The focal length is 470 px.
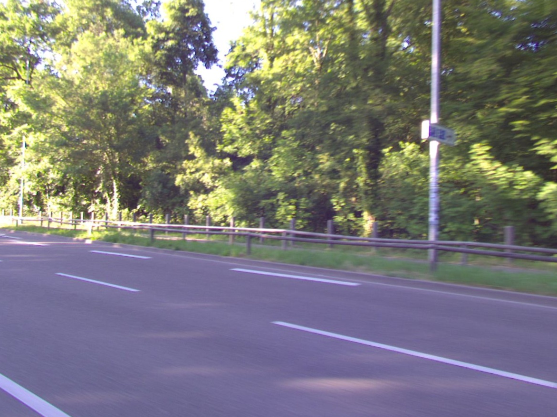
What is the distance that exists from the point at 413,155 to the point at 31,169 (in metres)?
26.0

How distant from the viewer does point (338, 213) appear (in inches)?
780

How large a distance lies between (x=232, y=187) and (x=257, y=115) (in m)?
5.07

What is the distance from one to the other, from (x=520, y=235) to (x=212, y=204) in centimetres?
1200

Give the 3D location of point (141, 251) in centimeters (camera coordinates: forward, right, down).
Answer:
(1424, -417, 128)

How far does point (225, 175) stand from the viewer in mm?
22000

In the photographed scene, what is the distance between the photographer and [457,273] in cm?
817

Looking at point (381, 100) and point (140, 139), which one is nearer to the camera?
point (381, 100)

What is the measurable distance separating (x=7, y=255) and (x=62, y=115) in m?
15.5

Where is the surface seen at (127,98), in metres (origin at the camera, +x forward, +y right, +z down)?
(26.25, -8.56, -6.06)

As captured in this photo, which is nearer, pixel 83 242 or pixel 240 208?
pixel 83 242

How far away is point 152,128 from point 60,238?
13870mm

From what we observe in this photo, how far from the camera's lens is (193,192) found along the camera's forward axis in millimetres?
24734

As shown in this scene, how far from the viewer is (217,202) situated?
20508mm

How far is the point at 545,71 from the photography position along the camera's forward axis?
38.9 feet

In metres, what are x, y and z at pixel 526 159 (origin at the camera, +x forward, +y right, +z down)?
(14.77, 7.50, -1.47)

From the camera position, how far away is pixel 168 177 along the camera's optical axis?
24.4 meters

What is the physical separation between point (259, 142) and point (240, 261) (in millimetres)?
15587

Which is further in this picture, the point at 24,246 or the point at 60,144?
the point at 60,144

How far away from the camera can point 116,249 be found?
49.3 feet

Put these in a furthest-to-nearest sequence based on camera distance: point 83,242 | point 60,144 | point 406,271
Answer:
point 60,144, point 83,242, point 406,271

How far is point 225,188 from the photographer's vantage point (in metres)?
21.9

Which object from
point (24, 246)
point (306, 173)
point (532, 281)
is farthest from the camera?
point (306, 173)
